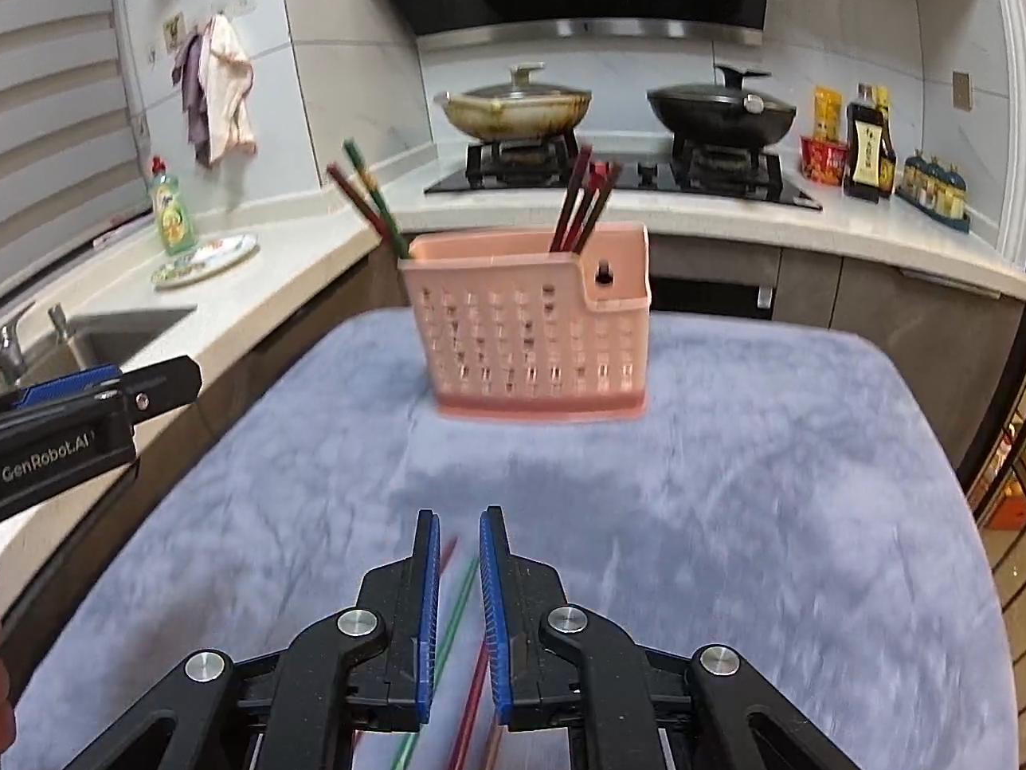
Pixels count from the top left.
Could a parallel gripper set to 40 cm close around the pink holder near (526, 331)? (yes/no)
yes
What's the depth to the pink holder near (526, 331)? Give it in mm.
Depth: 364 mm.
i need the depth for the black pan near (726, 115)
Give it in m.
0.679 m or so.
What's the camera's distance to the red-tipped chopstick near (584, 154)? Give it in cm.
The camera is 26.6 cm from the red-tipped chopstick near (584, 154).
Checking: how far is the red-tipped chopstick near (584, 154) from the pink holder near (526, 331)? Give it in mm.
roughly 140 mm
